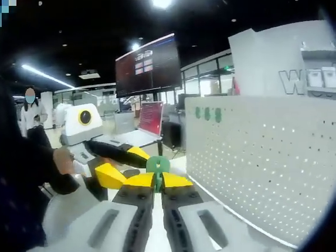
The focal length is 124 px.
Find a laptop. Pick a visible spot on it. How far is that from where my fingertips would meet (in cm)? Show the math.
Where the fingertips would meet: at (165, 165), depth ≈ 12.8 cm
Laptop: at (151, 117), depth ≈ 91.5 cm
Ahead = object depth − fingertip depth = 91.5 − 12.8 = 78.7 cm
Right of the fingertips ≈ -3.7 cm
Down from the fingertips ≈ -3.3 cm
Straight-line distance = √(ahead² + right² + down²) = √(78.7² + (-3.7)² + (-3.3)²) = 78.9 cm
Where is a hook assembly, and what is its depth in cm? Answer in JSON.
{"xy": [158, 167], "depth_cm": 12.4}
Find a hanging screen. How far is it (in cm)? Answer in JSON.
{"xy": [146, 64], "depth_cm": 77.7}
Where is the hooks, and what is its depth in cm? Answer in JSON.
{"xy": [207, 113], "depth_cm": 38.3}
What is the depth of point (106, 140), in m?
0.20
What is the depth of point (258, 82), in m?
1.81
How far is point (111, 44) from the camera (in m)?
2.61
